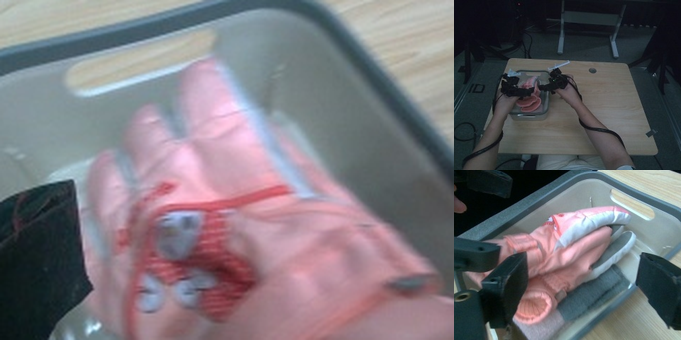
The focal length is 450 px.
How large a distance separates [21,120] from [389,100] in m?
0.183

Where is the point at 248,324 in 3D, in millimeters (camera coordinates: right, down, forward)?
(6, 40, 114)

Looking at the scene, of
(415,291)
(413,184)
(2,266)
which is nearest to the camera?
(2,266)

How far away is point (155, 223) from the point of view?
15.1 cm

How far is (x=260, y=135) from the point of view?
0.518 feet

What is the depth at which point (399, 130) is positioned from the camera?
0.206 meters

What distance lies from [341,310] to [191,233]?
0.057 metres

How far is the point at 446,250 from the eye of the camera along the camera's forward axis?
20.0cm

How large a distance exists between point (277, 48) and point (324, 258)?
0.184 meters

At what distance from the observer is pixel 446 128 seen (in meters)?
0.307

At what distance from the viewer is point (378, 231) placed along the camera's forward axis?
10.5cm

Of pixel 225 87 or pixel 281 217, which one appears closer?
pixel 281 217

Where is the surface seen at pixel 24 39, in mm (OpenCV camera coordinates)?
(-152, -97, 350)

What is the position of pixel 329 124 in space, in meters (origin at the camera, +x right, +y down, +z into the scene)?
(0.061, -0.027, 0.262)

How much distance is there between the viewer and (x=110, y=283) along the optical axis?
0.164 metres

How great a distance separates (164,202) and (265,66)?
15.7 centimetres

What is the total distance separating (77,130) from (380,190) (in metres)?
0.172

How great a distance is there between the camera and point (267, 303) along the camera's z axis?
0.115 meters

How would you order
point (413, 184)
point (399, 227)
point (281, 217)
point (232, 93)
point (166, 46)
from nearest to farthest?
point (281, 217) → point (232, 93) → point (413, 184) → point (399, 227) → point (166, 46)

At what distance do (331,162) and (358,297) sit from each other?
0.175 m

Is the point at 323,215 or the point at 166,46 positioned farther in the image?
the point at 166,46

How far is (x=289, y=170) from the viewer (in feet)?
0.493

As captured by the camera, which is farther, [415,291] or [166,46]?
[166,46]
